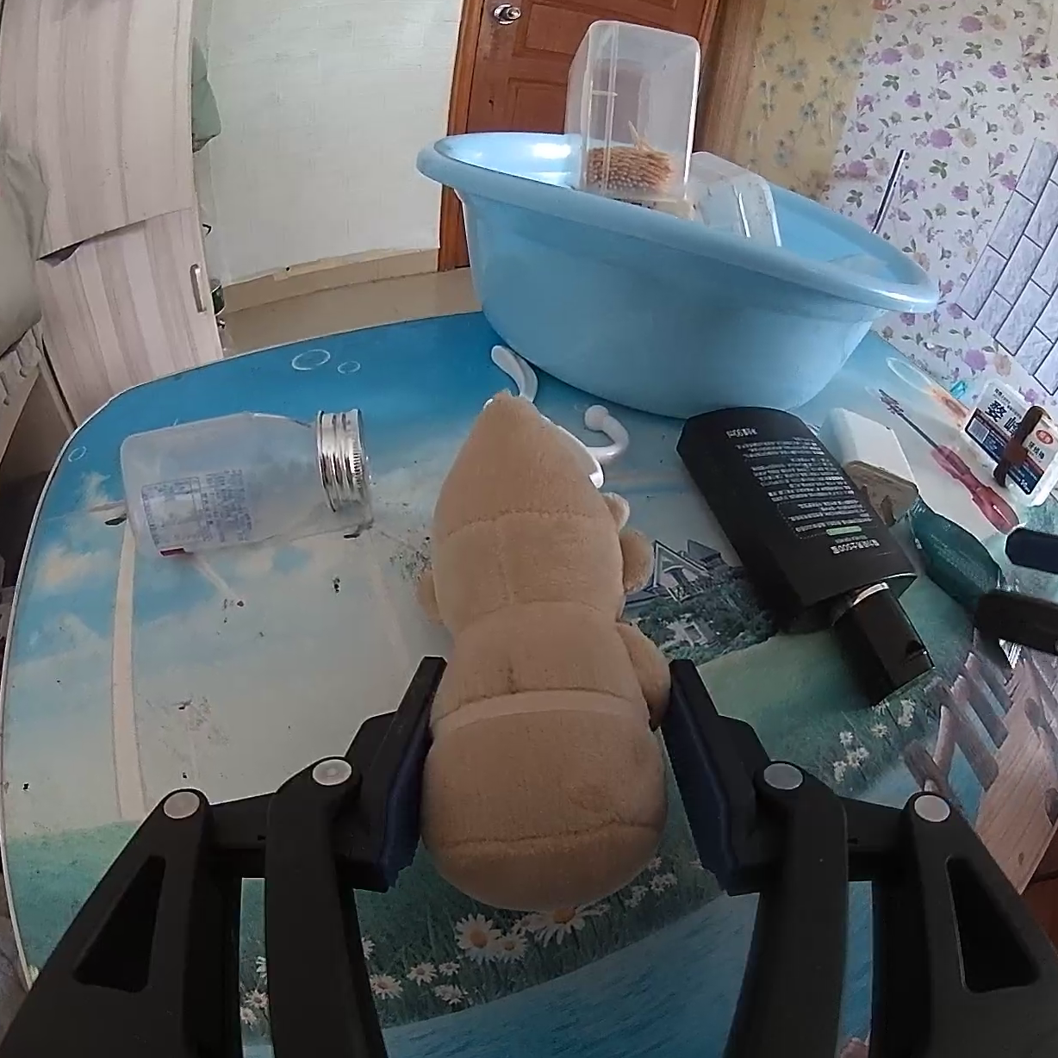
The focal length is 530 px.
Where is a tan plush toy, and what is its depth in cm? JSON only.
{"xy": [543, 803], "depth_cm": 7.3}
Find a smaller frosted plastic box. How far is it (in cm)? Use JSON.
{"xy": [648, 165], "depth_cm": 12.8}
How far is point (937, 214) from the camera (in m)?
0.94
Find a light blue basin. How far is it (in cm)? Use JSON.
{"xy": [648, 309], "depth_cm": 16.3}
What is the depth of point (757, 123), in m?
1.29
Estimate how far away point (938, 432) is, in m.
0.28
